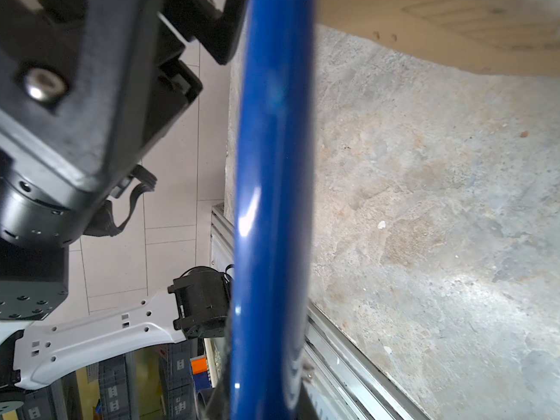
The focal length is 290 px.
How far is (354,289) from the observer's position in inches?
12.34

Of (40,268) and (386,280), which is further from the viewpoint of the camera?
(386,280)

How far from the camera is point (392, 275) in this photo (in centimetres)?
27.2

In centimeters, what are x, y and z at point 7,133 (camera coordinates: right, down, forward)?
(-6.0, -1.6, 6.0)

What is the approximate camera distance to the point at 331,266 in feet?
1.122

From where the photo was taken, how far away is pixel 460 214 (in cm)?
22.1

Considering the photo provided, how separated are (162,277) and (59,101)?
2.348ft

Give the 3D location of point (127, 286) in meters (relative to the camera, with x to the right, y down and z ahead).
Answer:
(-0.370, 0.175, 0.664)

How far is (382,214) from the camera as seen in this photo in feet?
0.915

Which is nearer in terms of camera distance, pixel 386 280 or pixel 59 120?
pixel 59 120

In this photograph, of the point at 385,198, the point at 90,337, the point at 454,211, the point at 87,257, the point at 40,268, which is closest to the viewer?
the point at 40,268

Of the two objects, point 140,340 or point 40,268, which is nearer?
point 40,268

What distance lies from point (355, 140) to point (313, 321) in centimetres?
21.3

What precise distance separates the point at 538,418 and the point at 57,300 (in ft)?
1.053

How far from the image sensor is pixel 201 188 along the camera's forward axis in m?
0.683

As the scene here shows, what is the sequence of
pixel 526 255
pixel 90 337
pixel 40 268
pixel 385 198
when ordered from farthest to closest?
pixel 90 337, pixel 385 198, pixel 526 255, pixel 40 268

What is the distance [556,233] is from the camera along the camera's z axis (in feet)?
0.583

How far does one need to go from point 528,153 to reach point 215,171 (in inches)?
23.18

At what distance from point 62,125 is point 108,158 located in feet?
0.036

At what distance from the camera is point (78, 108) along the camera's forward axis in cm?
6.1

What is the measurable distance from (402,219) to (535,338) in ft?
0.362

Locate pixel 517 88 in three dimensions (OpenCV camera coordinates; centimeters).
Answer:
(14.1, -6.7, 19.1)

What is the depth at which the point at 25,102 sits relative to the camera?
58mm
